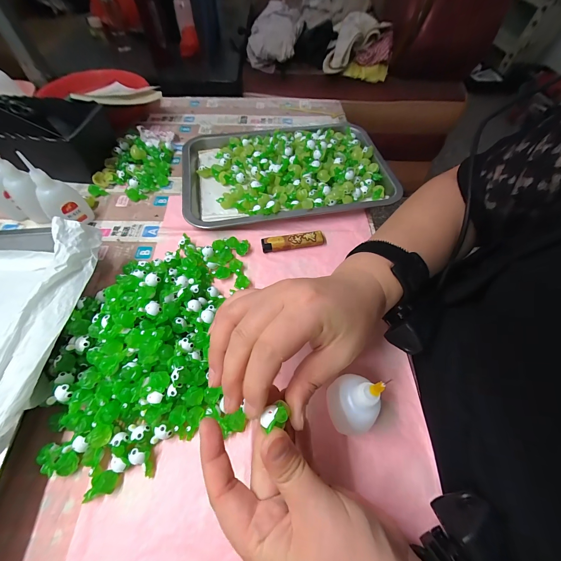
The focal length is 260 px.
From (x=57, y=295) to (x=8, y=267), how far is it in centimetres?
14.3

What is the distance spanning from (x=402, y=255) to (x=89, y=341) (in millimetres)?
304

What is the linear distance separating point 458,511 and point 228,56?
124.9cm

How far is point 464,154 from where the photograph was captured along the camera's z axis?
1434 millimetres

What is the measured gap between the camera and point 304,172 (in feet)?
1.249

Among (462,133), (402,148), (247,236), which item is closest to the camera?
(247,236)

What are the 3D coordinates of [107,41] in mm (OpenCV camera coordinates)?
(-647, -896, 984)

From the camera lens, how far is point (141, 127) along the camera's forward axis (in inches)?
17.77

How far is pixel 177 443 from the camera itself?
0.229m

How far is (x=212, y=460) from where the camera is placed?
0.565 feet

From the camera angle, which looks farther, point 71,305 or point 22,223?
point 22,223

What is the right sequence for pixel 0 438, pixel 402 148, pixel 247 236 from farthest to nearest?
pixel 402 148
pixel 247 236
pixel 0 438

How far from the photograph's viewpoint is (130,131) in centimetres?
45.4

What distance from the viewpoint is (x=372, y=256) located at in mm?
246

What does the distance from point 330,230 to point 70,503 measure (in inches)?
14.66

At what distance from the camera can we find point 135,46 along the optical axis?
0.966 m

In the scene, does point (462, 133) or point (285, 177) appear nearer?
point (285, 177)

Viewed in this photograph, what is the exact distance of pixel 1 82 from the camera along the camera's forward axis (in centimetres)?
45.4

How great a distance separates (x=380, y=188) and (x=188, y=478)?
40.9 cm

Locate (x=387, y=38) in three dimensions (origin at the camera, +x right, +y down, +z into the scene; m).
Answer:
(0.330, -0.746, 0.811)

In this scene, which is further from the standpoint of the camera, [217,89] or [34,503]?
[217,89]

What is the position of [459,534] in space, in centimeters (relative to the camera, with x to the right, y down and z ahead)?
(10.7, 15.2, 15.7)

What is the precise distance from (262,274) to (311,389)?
0.174 m
